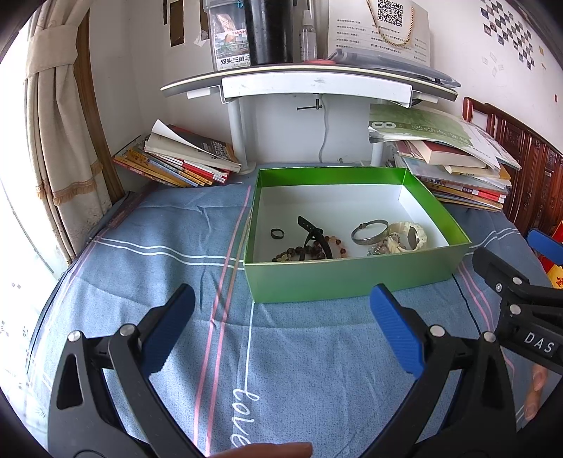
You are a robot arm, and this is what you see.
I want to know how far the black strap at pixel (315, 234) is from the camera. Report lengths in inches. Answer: 11.6
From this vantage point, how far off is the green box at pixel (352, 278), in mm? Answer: 211
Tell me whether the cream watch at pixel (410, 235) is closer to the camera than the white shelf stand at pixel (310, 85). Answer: No.
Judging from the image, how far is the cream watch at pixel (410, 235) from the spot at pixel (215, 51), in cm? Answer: 45.1
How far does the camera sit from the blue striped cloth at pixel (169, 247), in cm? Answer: 31.3
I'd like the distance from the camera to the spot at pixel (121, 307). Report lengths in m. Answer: 0.225
